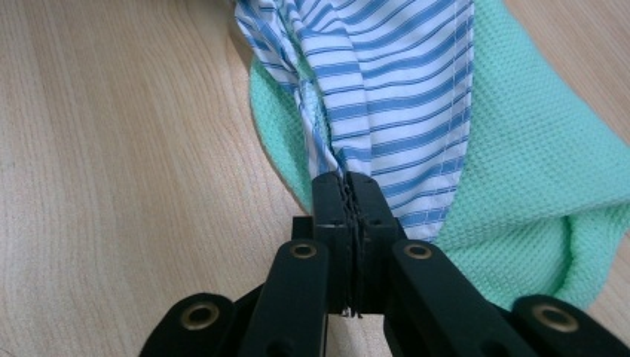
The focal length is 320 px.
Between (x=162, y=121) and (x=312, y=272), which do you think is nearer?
(x=312, y=272)

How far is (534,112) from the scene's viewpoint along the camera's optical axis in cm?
13.2

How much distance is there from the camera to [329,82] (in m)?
0.110

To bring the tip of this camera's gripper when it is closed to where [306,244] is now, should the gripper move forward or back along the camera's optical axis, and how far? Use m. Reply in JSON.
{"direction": "back", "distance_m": 0.039}

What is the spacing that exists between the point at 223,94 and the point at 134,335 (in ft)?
0.307

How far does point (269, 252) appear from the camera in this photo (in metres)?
0.117

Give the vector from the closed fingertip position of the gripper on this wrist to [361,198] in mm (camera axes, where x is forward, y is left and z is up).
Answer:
(-25, -4, 1)

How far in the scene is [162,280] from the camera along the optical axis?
10.9 centimetres

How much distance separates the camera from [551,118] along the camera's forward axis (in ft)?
0.433

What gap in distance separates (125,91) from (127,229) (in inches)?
2.25

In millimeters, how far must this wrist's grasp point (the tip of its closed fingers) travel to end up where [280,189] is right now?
25

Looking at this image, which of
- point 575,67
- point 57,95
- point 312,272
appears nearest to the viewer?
point 312,272

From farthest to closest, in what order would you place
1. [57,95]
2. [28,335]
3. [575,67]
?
1. [575,67]
2. [57,95]
3. [28,335]

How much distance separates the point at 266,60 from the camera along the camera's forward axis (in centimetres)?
12.4

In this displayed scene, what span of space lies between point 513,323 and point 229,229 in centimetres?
9.0

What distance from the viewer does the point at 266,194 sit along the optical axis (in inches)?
4.87

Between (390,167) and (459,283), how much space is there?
5.5 centimetres

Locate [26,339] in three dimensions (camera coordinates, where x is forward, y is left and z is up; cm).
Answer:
(9.9, 8.8, -5.0)

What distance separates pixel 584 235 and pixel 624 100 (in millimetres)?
88

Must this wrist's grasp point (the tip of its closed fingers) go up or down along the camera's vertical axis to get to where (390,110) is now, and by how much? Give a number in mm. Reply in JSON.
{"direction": "up", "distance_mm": 31}

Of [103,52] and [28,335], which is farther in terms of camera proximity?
[103,52]

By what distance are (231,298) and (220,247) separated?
0.018 metres

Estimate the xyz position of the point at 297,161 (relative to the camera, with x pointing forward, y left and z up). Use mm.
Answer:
(115, 6, 6)

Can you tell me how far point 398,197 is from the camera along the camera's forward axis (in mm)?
106

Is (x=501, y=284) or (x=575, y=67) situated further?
(x=575, y=67)

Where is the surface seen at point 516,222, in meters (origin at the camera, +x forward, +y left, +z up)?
(0.120, -0.076, -0.017)

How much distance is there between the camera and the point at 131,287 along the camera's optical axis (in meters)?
0.107
